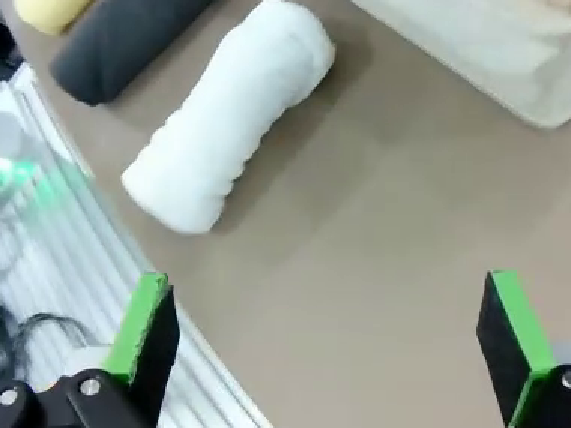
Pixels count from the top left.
Length of the straight line joining the dark grey terry towel roll at [137, 12] and the cream canvas basket at [502, 51]? I need it in cm. No need to be exact. Just the number.
37

Length of the straight line joining the bare tan bench at [532, 217] and the white terry towel roll at [233, 113]? I need it in cm. No need to be exact. Just the number.
24

In this picture, how far from the camera is the bare tan bench at [532, 217]? I need it in cm. No need to be exact. Just the number.
38

how long the white terry towel roll at [233, 113] in real life
I need it in cm. No need to be exact. Just the number.
21

